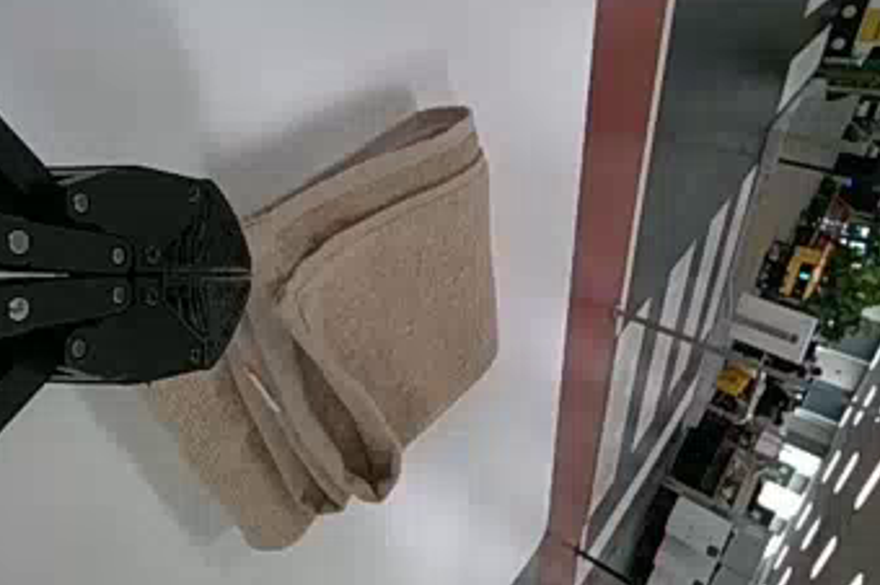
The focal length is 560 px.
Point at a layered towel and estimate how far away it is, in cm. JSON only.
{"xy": [366, 342], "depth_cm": 29.8}
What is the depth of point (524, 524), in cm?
74.6
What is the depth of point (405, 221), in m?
0.291
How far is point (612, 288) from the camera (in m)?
3.429
